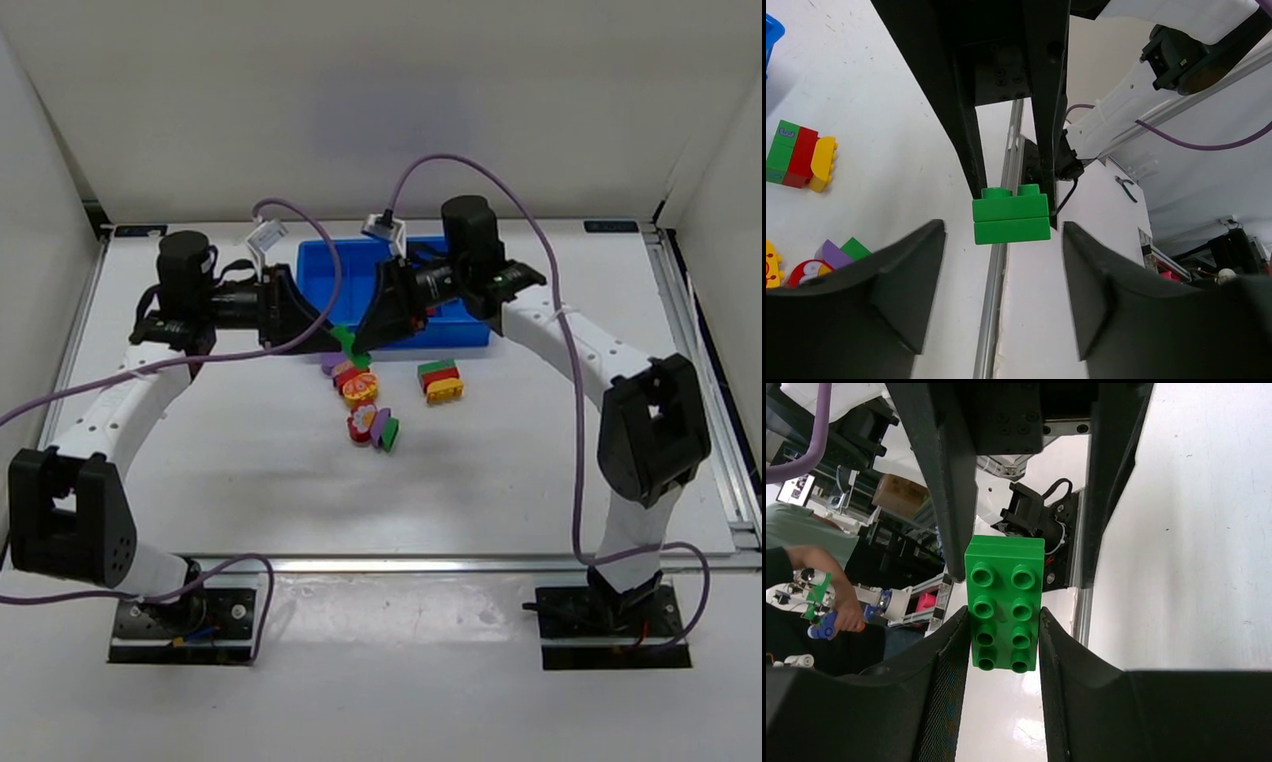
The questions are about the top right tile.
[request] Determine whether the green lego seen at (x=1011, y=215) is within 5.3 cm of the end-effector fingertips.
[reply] Yep
